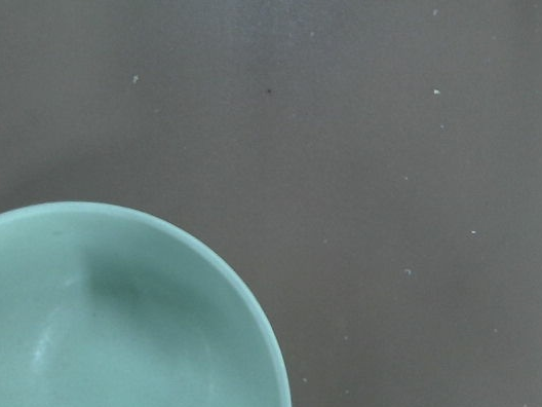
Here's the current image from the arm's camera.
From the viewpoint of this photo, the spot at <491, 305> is 20.6cm away.
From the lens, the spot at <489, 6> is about 21.6cm away.
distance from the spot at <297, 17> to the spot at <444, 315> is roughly 14.7cm
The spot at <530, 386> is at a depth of 20.3cm.
